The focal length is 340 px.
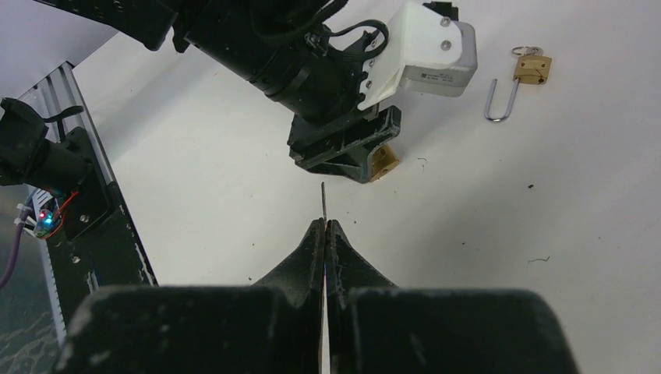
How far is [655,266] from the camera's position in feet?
0.825

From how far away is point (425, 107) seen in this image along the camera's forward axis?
36.7cm

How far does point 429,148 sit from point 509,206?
0.094 m

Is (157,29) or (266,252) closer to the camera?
(157,29)

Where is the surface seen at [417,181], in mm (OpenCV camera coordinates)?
(88, -6, 335)

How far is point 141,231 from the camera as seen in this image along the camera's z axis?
416 millimetres

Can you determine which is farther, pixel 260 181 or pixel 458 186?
pixel 260 181

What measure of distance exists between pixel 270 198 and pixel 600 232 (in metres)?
0.307

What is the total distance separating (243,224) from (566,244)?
0.307m

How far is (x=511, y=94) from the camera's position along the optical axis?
340 mm

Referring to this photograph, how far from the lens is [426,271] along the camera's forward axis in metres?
0.298

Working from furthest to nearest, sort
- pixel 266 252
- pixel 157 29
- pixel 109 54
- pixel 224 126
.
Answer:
pixel 109 54, pixel 224 126, pixel 266 252, pixel 157 29

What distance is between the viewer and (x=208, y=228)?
1.271 feet

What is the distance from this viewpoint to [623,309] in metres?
0.246

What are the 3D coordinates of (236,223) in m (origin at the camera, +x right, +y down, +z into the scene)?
(-0.104, 0.039, 0.379)

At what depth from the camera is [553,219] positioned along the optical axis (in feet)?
0.932

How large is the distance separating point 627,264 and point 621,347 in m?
0.062
